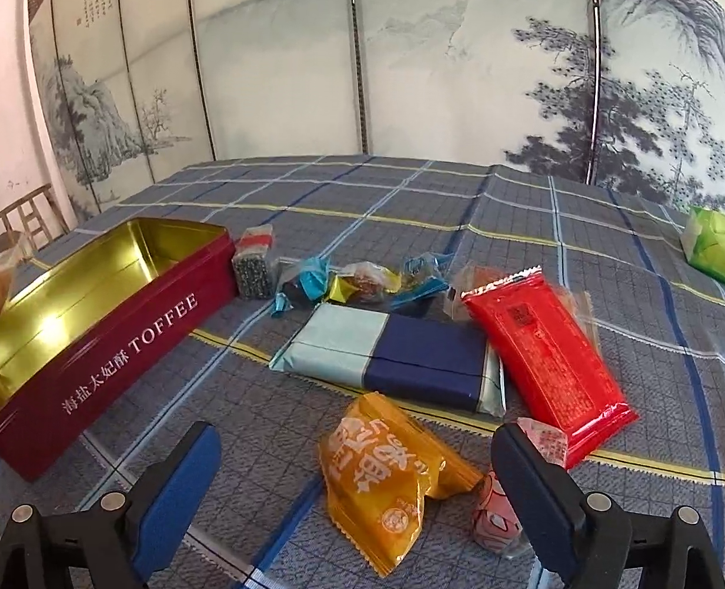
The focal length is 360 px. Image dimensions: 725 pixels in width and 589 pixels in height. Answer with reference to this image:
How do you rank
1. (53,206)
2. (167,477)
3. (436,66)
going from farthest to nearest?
(53,206) > (436,66) > (167,477)

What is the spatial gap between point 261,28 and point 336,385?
89.4 centimetres

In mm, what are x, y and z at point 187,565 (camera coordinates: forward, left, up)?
(104, 72, -110)

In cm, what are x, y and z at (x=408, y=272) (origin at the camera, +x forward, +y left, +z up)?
(24.6, -3.2, 1.5)

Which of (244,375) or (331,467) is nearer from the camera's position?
(331,467)

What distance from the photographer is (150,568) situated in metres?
0.05

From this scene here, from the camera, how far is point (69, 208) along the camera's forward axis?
1603 millimetres

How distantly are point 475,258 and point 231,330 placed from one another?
0.20 metres

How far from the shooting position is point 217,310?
0.26 metres

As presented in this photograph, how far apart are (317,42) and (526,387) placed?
82.0 centimetres

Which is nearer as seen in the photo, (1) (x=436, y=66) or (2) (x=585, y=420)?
(2) (x=585, y=420)

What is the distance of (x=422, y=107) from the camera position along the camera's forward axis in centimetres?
67.4

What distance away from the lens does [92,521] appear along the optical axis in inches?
1.94

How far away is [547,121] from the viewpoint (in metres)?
0.58

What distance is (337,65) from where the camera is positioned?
688mm

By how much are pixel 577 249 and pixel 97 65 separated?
5.602 feet

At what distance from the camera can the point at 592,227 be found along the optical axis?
350 millimetres

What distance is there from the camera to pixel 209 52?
0.77 m

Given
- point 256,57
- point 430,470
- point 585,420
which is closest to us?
point 430,470

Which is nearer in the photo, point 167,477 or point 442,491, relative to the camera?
point 167,477

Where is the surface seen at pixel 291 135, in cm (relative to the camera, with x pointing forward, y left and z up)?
(83.5, 17.5, 40.2)

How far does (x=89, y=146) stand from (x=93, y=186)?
226 mm

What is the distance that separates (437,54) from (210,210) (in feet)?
1.73
